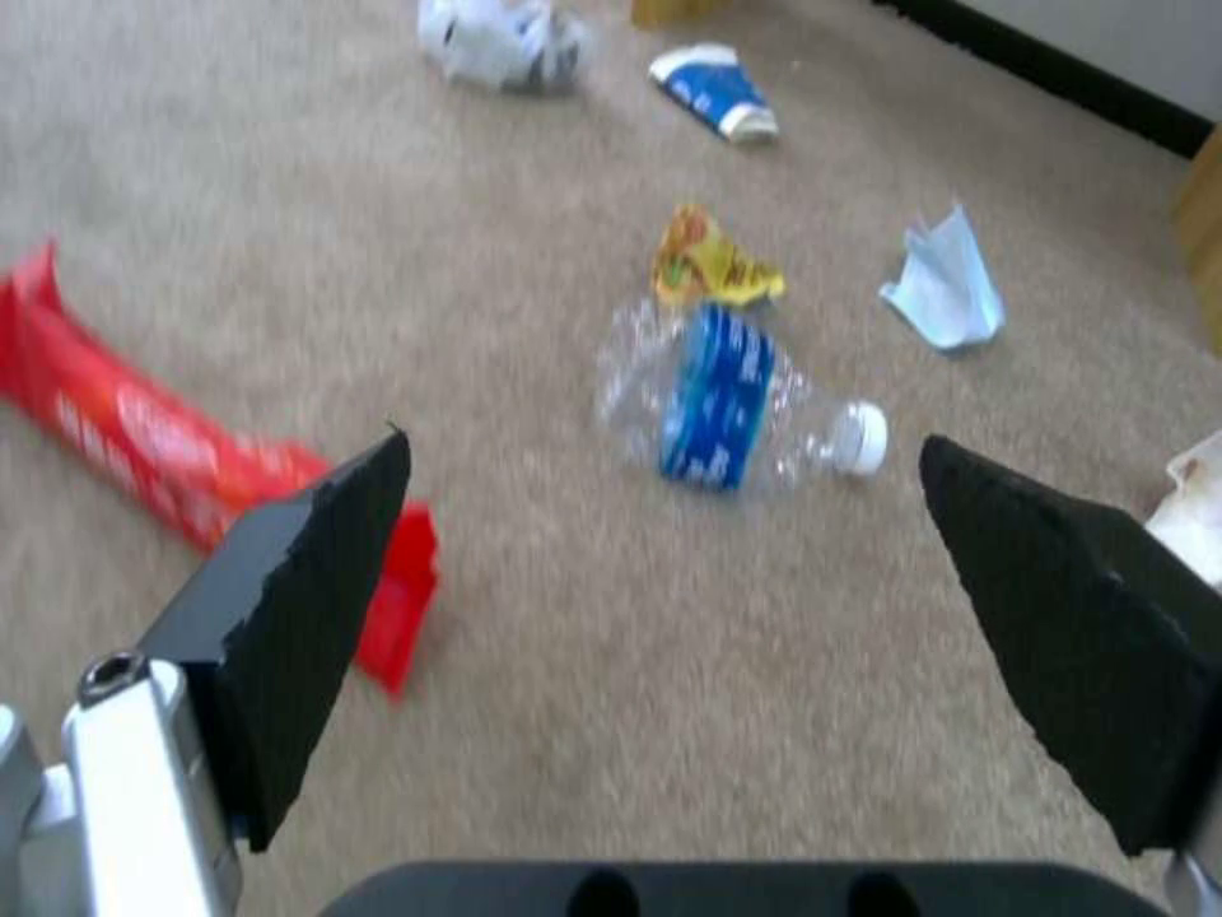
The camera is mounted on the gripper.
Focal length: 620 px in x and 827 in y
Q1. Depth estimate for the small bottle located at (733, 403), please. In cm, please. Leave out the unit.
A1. 31.5

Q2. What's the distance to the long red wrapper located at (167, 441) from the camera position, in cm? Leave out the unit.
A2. 23.6

